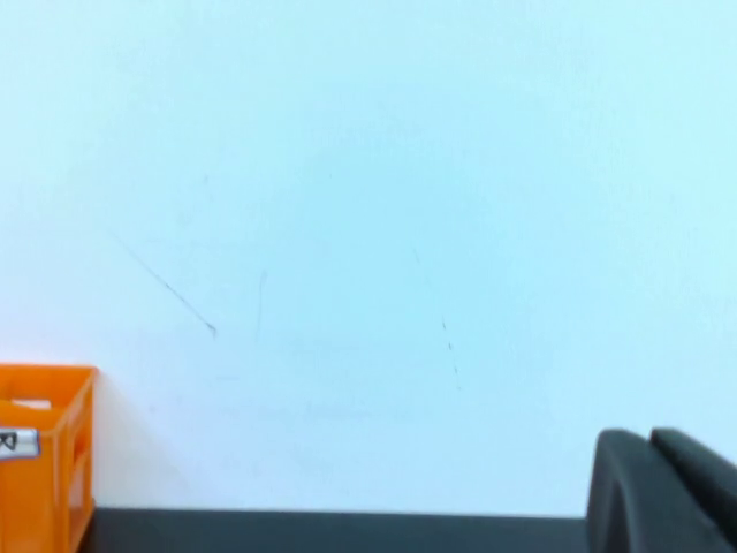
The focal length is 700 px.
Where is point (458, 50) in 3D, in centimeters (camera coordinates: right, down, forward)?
(6.9, -18.1, 52.5)

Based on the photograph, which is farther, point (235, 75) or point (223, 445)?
point (223, 445)

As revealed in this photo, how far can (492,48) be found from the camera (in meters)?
0.526

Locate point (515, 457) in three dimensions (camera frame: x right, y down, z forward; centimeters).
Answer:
(13.0, 14.5, 61.0)

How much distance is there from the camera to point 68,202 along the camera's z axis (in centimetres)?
53.5

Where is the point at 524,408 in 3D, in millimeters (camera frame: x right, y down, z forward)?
(135, 100, 599)

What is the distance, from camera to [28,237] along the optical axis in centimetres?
54.0

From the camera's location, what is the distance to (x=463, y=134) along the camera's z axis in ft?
1.770

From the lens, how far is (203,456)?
1.937ft

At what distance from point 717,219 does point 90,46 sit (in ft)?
1.649

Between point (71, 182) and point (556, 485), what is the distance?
0.474 metres

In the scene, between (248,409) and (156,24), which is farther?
(248,409)

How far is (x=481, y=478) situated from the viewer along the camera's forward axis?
24.15 inches

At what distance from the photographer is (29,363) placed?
567 millimetres

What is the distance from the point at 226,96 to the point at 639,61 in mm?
314

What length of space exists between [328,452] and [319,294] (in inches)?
5.49

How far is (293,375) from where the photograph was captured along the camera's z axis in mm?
578

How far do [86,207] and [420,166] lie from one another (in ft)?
0.846

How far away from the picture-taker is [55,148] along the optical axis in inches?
20.68

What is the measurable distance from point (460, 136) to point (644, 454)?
0.461 m

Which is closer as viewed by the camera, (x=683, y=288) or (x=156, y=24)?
(x=156, y=24)
